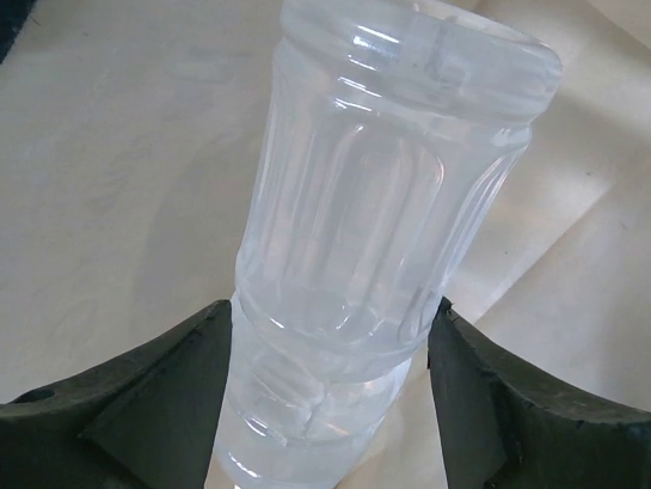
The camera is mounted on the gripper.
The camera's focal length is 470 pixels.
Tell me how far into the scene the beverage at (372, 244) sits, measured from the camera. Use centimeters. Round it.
12 cm
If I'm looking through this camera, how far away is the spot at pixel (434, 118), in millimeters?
108 mm
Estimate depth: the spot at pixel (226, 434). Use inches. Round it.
6 in
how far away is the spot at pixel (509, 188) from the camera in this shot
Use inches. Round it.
11 in
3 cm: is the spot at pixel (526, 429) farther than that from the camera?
yes
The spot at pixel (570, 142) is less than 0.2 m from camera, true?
no
